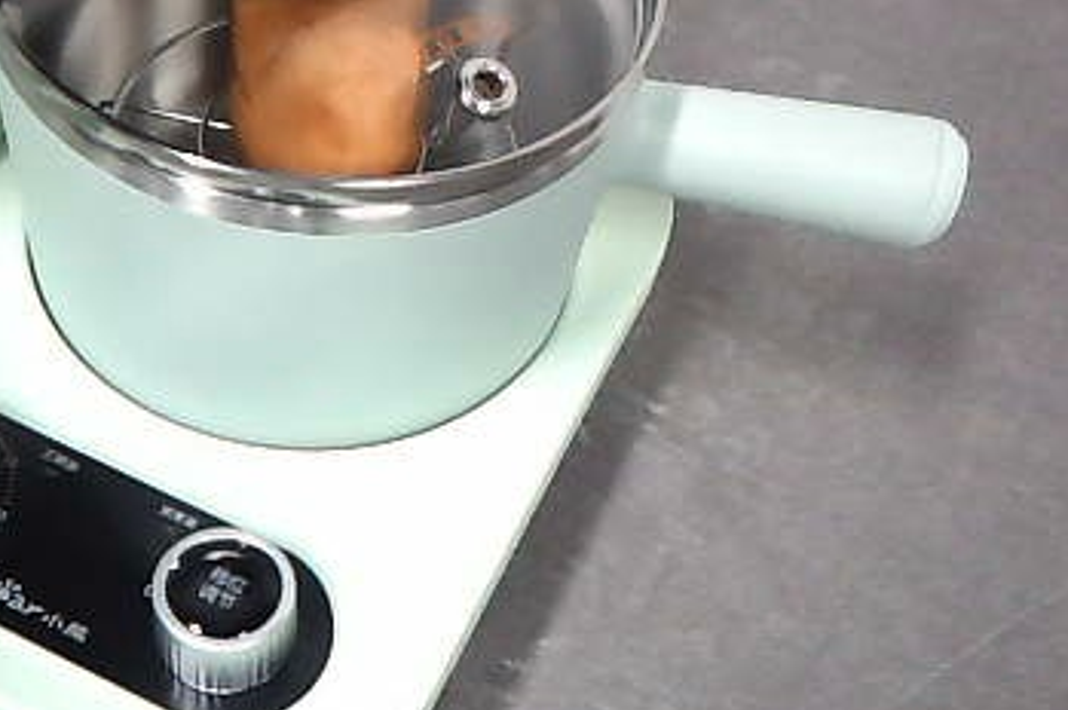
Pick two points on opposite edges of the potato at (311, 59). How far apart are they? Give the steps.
Actual size ~ 4.6 cm
Edge pixels: (234, 59), (423, 59)
Size in the image = 423 - 234 = 189 px
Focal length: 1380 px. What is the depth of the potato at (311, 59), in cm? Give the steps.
Depth = focal length * actual size / size in the image = 1380 * 4.6 / 189 = 33.6 cm
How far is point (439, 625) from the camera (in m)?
0.331
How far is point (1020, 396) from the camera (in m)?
0.454
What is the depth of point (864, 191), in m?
0.335
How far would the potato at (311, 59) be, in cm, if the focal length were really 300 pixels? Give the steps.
Depth = focal length * actual size / size in the image = 300 * 4.6 / 189 = 7.3 cm
